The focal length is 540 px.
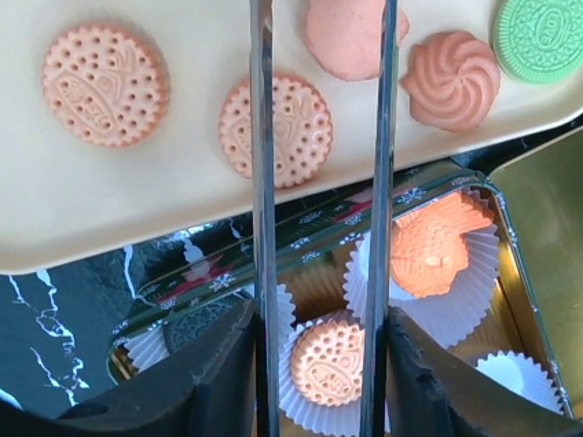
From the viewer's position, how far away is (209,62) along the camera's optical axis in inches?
9.04

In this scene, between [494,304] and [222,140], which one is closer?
[222,140]

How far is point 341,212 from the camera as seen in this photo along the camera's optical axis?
224 millimetres

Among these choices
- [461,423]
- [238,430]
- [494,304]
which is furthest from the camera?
[494,304]

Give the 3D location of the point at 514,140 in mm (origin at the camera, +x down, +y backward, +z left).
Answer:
(-36, -243, -104)

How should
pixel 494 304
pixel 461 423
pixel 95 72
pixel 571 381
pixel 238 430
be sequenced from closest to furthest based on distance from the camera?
pixel 461 423 < pixel 238 430 < pixel 95 72 < pixel 494 304 < pixel 571 381

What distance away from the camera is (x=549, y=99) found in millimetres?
235

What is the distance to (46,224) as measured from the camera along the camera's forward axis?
250 millimetres

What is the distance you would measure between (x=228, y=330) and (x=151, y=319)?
0.350ft

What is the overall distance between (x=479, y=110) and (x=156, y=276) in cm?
16.7

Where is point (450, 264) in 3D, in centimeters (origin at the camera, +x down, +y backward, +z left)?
(2.0, -23.1, -7.0)

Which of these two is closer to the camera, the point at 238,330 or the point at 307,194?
the point at 238,330

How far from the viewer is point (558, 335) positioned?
0.904ft

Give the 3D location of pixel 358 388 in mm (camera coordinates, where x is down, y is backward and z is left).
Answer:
(84, -260, -33)

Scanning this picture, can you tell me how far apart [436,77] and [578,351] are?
172 millimetres

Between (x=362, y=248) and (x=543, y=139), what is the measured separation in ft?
0.338

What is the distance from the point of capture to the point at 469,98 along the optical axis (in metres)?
0.223

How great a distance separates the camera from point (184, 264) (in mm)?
260

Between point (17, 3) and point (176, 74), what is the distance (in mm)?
65

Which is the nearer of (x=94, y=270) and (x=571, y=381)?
(x=94, y=270)

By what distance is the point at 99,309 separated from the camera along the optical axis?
0.874ft

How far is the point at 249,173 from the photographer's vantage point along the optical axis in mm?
233

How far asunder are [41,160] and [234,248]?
0.091 metres
